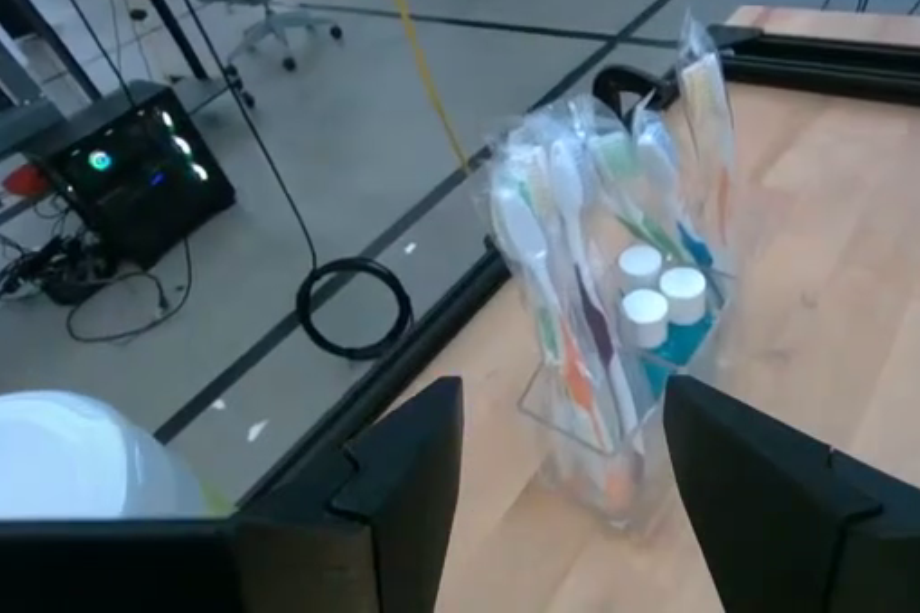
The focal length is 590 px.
How far to the left or right of where the gripper is pointing is the slim toothbrush located at <568, 188>? Report lengths in centimetres. Reply in plain English.
Answer: The off-center distance of the slim toothbrush located at <568, 188> from the gripper centerline is 1.5 cm right.
How much more forward travel do the fingers need to be level with the slim toothbrush located at <568, 188>? Report lengths in centimetres. Reply in plain English.
Answer: The slim toothbrush located at <568, 188> lies ahead of the gripper tips, along the gripper axis, by 14.6 cm.
